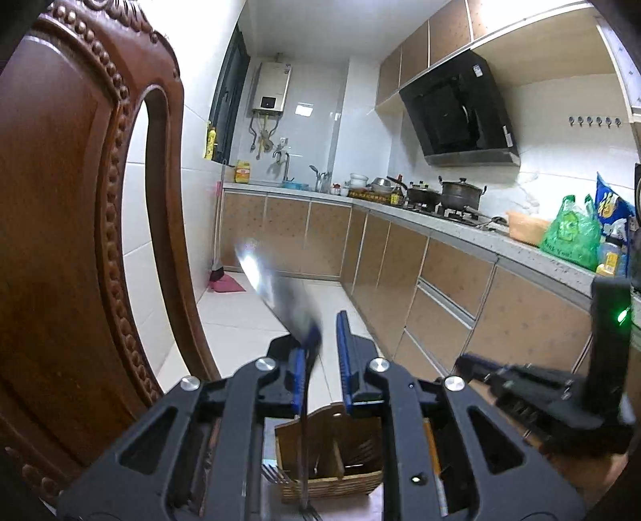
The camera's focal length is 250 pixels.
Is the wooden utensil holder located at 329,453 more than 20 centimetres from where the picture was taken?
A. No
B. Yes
B

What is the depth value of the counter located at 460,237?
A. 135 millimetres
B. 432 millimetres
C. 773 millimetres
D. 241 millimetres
C

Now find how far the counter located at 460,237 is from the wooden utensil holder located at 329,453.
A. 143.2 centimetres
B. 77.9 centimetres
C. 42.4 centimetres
B

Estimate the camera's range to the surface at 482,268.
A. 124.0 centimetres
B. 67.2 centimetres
B

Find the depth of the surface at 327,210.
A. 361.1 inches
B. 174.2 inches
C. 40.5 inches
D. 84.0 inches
D

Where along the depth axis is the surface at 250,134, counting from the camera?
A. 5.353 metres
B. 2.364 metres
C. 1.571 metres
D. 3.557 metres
B

